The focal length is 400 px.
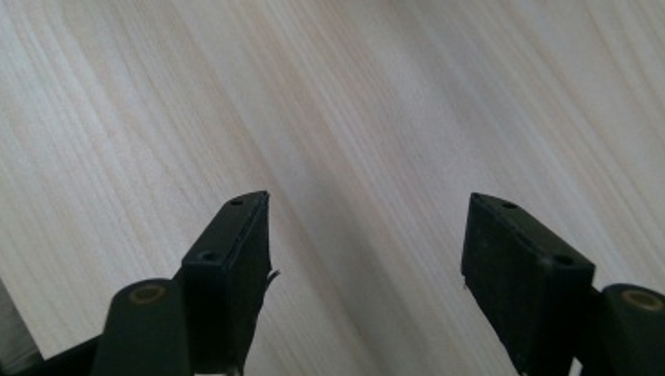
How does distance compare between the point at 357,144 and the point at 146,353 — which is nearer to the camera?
the point at 146,353

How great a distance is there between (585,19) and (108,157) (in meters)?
0.200

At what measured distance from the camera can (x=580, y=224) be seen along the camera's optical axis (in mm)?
159

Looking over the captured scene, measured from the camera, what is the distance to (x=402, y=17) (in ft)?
0.523

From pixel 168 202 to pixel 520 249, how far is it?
12.2 centimetres

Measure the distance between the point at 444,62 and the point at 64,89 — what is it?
0.148m

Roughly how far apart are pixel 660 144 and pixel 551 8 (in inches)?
2.85

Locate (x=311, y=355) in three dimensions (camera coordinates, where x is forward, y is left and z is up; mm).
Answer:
(148, 8, -63)

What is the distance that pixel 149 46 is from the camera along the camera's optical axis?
0.496ft

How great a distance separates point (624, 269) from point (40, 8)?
252 mm

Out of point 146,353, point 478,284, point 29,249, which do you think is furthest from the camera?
point 29,249

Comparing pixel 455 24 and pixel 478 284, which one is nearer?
pixel 478 284

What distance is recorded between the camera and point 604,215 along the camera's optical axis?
16.0cm

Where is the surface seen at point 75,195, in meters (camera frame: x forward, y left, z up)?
(0.146, 0.097, -0.003)

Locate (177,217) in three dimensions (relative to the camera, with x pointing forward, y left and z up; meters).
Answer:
(0.148, 0.059, -0.011)

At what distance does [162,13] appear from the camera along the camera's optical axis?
152 mm

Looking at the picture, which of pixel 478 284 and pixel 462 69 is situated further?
pixel 462 69

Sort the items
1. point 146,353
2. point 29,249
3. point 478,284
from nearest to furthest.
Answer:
1. point 146,353
2. point 478,284
3. point 29,249

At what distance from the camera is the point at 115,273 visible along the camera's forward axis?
0.476 feet

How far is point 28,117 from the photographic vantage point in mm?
147

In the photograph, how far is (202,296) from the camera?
7.0 centimetres

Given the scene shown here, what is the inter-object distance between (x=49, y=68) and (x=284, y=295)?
12.4 centimetres

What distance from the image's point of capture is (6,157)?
0.145 meters
